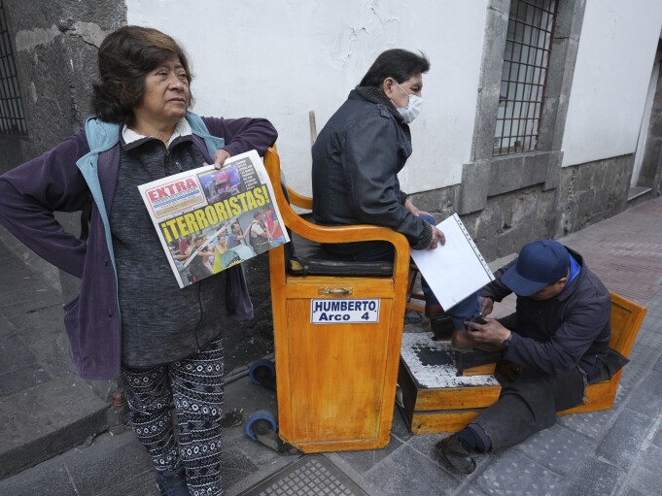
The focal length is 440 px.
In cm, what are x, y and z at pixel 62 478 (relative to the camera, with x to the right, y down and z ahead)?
(-123, 106, 205)

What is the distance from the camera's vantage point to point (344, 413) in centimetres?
218

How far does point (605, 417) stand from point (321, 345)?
1822 mm

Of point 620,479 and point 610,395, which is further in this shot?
point 610,395

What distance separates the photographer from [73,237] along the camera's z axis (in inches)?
57.6

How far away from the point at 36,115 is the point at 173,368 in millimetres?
1603

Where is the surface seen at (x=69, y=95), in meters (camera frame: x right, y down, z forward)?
(-1.18, -0.69, 2.01)

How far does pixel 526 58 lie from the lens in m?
5.33

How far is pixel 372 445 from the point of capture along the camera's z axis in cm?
226

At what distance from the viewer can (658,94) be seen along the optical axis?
32.8 ft

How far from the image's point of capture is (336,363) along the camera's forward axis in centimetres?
206

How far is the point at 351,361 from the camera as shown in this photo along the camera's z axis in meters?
2.07

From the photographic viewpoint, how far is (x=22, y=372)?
8.35 feet

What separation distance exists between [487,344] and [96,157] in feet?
6.62

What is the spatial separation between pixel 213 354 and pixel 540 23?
5519 millimetres

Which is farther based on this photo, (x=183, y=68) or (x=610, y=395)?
(x=610, y=395)

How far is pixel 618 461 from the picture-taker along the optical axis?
2259mm

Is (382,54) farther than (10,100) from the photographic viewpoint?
No

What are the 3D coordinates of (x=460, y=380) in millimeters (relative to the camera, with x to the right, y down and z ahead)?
(678, 698, 2324)

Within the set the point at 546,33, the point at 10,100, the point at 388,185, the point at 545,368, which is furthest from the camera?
the point at 546,33

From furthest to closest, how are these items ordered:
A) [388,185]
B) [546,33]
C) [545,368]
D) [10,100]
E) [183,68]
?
[546,33] → [10,100] → [545,368] → [388,185] → [183,68]

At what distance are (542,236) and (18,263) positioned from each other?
20.4ft

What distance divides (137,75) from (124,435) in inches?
73.1
